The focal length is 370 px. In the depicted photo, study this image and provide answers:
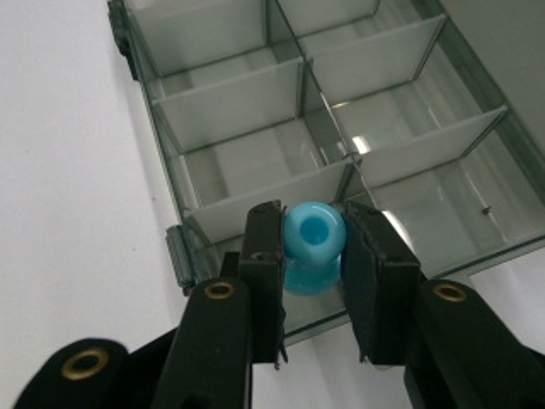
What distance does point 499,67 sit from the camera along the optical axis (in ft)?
0.624

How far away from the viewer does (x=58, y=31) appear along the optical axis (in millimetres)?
209

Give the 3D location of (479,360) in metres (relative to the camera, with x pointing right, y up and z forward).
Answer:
(0.029, -0.022, 0.051)

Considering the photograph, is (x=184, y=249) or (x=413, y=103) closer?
(x=184, y=249)

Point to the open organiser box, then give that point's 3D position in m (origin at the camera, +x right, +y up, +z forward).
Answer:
(356, 135), at (0.041, 0.034, 0.181)

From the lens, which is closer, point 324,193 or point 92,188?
point 324,193

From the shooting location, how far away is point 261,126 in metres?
0.181

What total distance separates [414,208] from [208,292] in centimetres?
12.6

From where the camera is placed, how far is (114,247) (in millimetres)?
166

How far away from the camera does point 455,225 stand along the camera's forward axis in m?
0.164

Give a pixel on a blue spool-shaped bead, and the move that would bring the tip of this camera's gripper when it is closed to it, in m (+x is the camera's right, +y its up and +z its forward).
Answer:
(312, 244), offset (0.000, -0.001, -0.027)

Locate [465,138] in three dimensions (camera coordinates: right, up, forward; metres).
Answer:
(0.080, 0.027, 0.151)

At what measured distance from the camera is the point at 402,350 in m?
0.072

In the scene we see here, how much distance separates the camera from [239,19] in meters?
0.178

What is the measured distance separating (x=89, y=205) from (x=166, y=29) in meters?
0.089

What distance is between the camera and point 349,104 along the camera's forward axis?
187 mm

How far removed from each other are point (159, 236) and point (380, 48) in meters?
0.127

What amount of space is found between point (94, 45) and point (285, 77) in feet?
0.400
